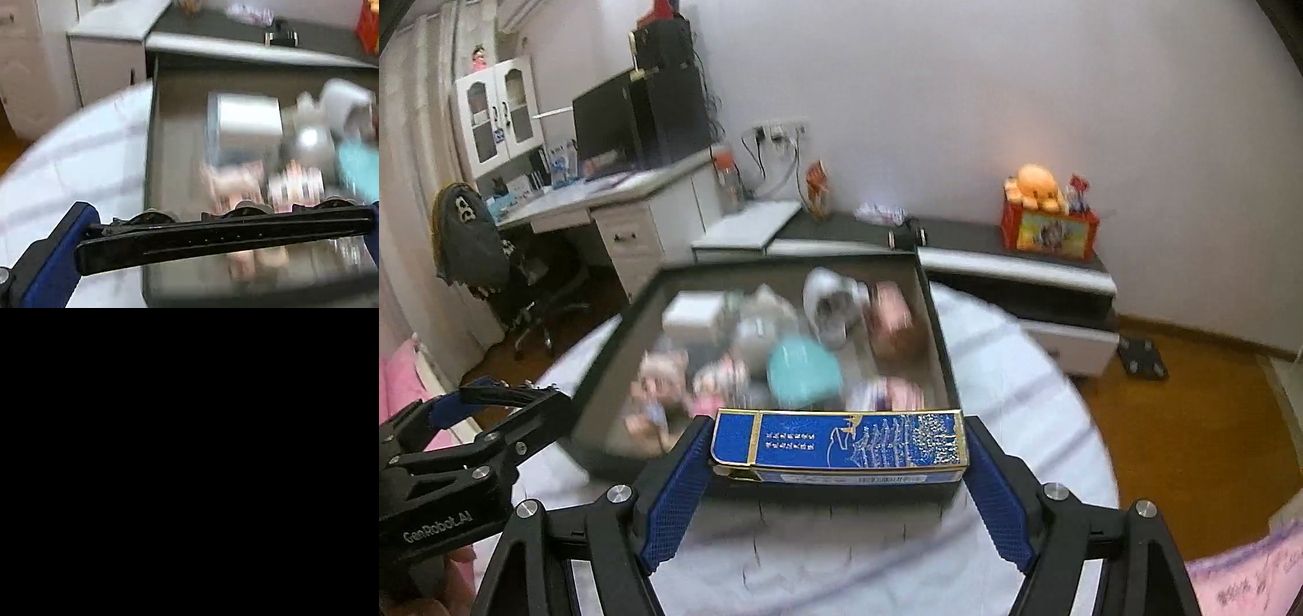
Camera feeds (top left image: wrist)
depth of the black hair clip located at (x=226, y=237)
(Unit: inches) 3.8 in
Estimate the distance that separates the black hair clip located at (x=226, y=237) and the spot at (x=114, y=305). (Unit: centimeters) 15.4 cm
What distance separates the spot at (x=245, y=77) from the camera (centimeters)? 33.7 cm
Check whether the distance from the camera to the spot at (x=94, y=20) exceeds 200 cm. nope
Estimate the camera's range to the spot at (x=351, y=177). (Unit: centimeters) 24.5 cm
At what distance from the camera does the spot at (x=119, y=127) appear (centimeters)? 33.7 cm
